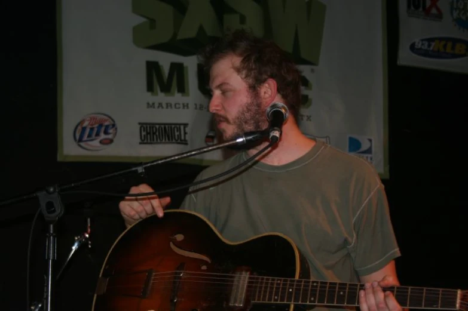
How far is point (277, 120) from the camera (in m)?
2.082
